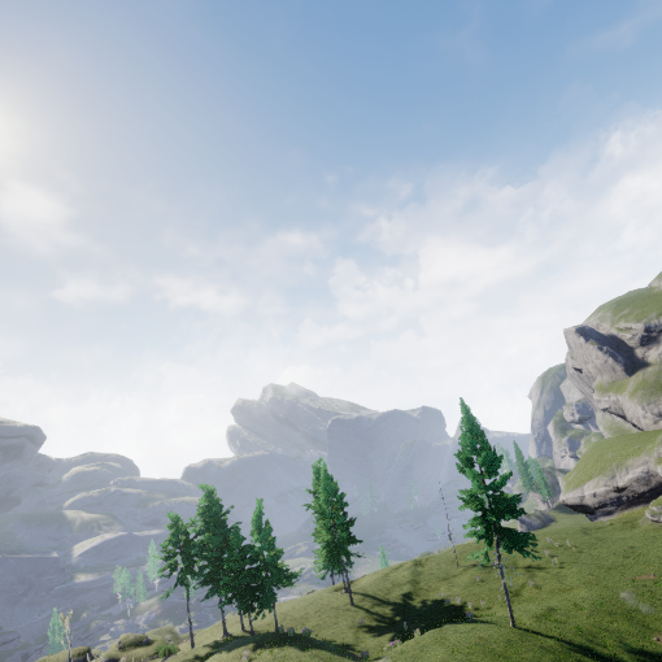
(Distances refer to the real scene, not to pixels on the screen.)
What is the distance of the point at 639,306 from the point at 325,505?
66.5 meters

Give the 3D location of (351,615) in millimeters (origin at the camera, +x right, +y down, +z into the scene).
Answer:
(1964, 26174, 37724)

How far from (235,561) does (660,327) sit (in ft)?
228

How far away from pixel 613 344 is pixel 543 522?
34899 mm

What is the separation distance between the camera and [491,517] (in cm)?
2699

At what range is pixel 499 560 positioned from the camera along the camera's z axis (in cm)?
2803

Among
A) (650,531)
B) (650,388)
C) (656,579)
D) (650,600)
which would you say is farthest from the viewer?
(650,388)

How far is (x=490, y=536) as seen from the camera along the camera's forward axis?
2867cm

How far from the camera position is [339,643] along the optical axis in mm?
33051

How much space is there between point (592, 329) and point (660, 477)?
35285mm

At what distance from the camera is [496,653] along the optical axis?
24.0 meters

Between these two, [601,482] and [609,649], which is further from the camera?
[601,482]

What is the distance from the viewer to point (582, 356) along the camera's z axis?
247 ft

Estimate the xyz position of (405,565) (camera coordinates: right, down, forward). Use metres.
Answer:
(8.87, 27.47, 47.80)

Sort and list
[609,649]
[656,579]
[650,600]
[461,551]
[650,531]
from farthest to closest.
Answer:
1. [461,551]
2. [650,531]
3. [656,579]
4. [650,600]
5. [609,649]

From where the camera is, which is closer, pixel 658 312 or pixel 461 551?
pixel 461 551

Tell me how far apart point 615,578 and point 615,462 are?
2293 centimetres

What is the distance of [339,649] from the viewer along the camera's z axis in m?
28.2

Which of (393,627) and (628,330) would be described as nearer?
(393,627)

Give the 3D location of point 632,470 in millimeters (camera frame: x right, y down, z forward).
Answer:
(36357, 16841, 47534)

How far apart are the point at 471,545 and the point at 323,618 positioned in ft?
65.7

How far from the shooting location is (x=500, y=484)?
28.0 m

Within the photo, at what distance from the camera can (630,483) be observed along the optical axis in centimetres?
4742
